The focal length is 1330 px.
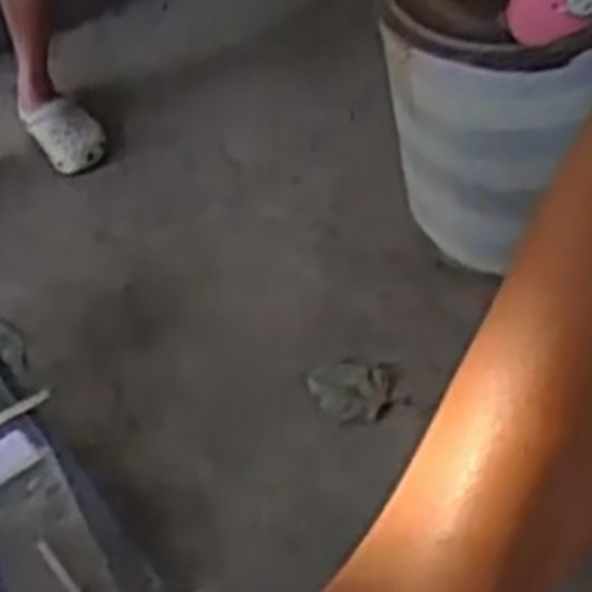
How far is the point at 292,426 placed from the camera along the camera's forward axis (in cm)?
195.5

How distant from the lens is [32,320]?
2.135 m

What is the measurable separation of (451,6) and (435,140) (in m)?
0.211

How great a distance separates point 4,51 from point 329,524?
4.206ft

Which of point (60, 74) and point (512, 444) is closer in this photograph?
point (512, 444)

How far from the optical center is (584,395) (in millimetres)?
417

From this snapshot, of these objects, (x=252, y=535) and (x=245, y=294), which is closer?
(x=252, y=535)

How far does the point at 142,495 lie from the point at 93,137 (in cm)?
71.7

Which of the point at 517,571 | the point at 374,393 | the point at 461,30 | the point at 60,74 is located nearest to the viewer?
the point at 517,571

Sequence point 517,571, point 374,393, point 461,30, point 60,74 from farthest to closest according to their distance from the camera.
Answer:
point 60,74 → point 374,393 → point 461,30 → point 517,571

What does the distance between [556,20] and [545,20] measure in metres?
0.014

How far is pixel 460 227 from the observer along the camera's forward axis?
2.009 meters

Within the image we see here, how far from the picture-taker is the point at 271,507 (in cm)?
180.1

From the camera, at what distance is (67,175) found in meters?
2.347

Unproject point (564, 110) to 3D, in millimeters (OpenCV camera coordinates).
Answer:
(364, -250, 1773)

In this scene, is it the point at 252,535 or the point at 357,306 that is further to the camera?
the point at 357,306

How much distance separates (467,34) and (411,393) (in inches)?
20.90

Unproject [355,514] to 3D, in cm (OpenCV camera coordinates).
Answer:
(7.9, 28.4, 177.6)

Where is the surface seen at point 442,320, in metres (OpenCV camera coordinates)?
(0.231, 0.038, 2.096)

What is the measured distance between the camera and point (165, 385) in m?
1.972

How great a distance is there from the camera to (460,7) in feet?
5.886

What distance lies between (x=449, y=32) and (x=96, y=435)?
2.589 ft

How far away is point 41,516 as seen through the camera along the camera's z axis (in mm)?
967
